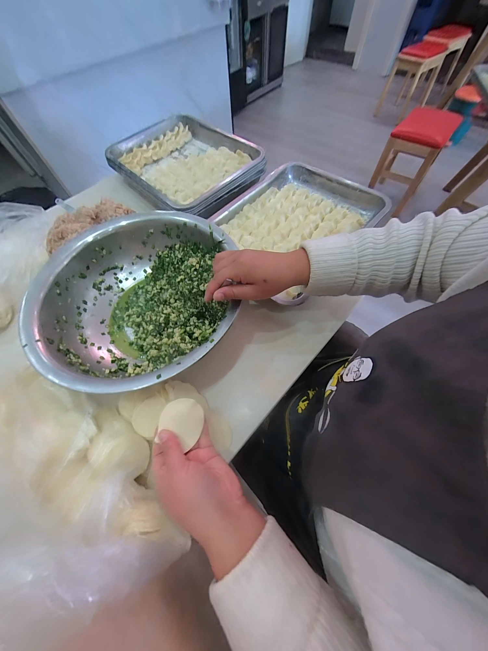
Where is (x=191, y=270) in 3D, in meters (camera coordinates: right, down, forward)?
(-0.095, -0.099, 0.396)

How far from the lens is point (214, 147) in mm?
662

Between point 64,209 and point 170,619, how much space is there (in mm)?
772

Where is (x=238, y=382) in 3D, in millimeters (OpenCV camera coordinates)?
(-9, 96, 372)

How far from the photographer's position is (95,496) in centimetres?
27.5

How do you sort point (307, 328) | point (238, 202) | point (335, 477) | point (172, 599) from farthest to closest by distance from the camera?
1. point (238, 202)
2. point (307, 328)
3. point (172, 599)
4. point (335, 477)

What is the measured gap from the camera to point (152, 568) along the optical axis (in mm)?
212

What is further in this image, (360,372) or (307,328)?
(307,328)

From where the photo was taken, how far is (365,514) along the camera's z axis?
6.03 inches

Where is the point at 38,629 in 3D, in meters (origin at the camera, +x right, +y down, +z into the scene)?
(-0.122, 0.180, 0.130)

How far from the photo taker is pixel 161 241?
0.466 metres

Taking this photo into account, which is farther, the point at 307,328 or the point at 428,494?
the point at 307,328

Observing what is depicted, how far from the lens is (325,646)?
0.164m

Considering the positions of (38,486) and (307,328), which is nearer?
(38,486)

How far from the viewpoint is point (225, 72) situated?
1.480m

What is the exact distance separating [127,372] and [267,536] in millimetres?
294

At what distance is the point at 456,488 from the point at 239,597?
0.574ft

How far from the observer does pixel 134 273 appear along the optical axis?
48.1 cm

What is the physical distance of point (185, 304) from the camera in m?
0.434

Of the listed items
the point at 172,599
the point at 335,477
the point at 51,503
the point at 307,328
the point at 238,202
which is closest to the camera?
the point at 335,477

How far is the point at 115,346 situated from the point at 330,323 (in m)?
0.404

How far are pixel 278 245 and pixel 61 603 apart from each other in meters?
0.529

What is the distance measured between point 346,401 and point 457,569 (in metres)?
0.124
